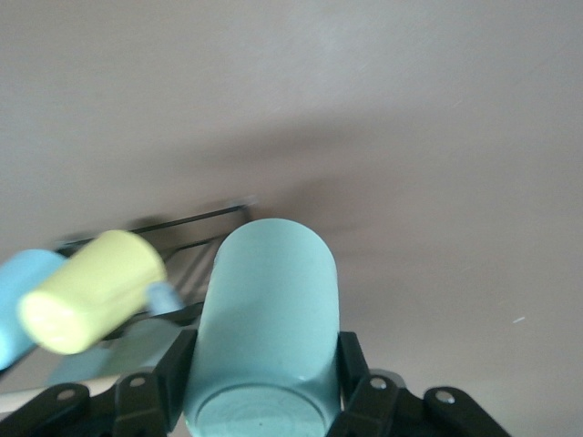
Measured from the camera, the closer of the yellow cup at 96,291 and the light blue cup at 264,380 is the light blue cup.
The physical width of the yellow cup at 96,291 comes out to 6.1 centimetres.
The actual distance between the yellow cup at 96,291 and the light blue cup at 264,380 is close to 19.3 centimetres.
